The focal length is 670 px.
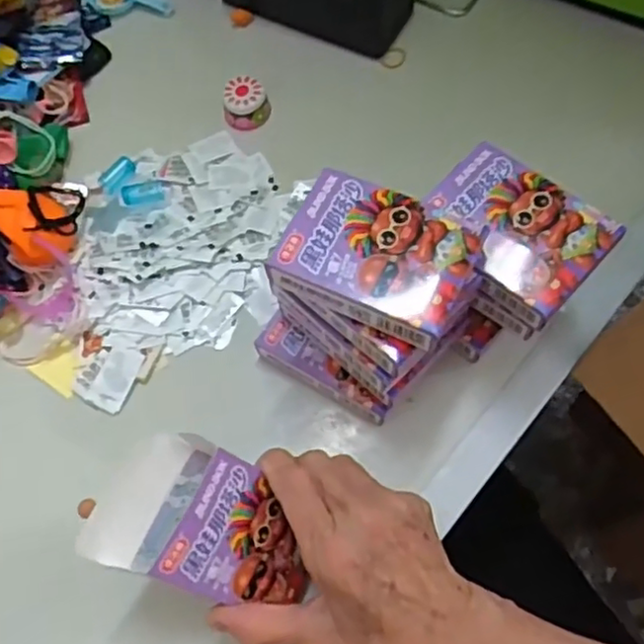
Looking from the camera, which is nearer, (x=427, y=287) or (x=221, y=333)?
(x=427, y=287)

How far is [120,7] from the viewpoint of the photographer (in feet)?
1.841

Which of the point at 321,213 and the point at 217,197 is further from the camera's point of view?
the point at 217,197

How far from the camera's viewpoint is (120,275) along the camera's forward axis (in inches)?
17.57

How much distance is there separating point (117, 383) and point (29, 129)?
21.0 cm

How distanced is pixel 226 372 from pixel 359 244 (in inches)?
5.92

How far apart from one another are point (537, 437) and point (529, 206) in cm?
71.7

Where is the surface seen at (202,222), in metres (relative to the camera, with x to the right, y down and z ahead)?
(-0.082, -0.068, 0.461)

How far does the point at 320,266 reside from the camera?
1.063 ft

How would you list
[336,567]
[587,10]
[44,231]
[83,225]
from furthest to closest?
[587,10], [83,225], [44,231], [336,567]

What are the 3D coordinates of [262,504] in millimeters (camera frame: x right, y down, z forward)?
(-30, 92, 339)

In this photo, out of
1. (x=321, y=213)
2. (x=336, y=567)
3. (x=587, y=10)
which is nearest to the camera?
(x=336, y=567)

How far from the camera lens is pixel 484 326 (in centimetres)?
39.9

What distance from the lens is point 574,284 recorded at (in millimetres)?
332

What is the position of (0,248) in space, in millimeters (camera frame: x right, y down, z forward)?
(-213, -49, 442)

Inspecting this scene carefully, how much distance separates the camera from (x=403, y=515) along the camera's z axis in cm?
31.5

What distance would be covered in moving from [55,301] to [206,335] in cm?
10.6

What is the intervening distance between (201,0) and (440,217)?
0.344 m

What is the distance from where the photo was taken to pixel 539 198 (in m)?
0.354

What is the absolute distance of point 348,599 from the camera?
11.83 inches

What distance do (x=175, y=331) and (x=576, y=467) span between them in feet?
2.380

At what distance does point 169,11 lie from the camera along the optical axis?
0.557m
